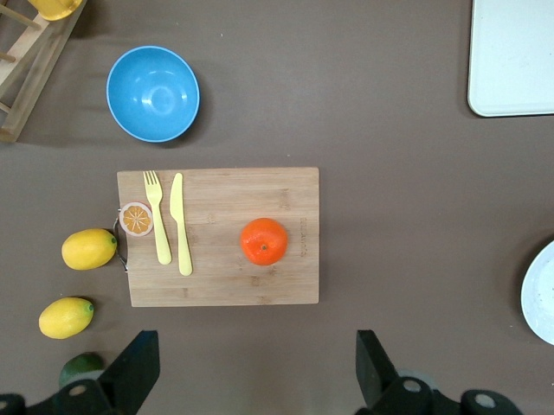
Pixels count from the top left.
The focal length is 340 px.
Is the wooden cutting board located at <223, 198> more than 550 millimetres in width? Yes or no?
No
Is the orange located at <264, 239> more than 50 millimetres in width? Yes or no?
Yes
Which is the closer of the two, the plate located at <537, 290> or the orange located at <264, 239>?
The orange
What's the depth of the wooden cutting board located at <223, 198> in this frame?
55.4 centimetres
